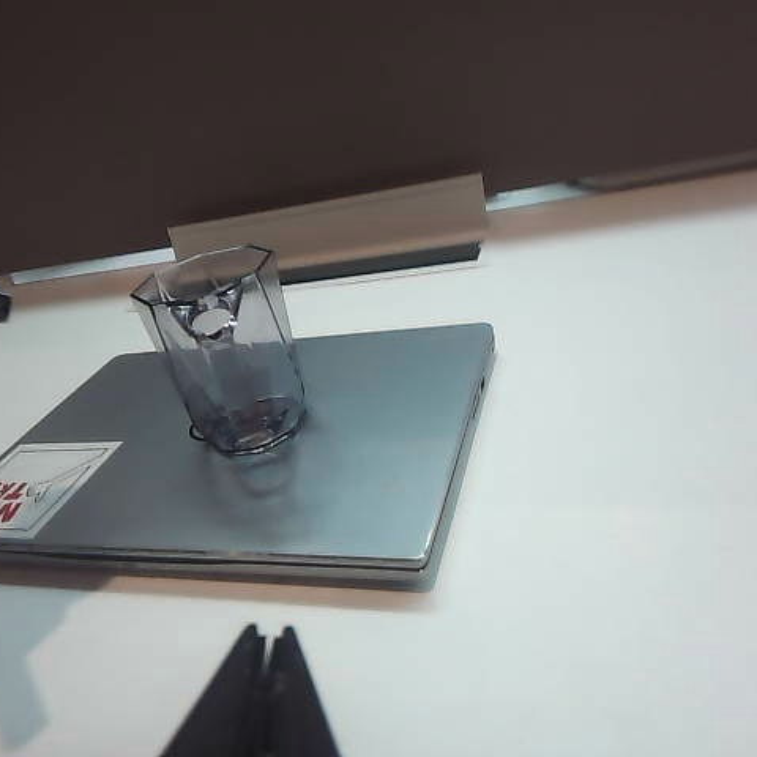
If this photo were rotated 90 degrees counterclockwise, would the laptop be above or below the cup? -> above
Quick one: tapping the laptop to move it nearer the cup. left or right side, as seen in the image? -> right
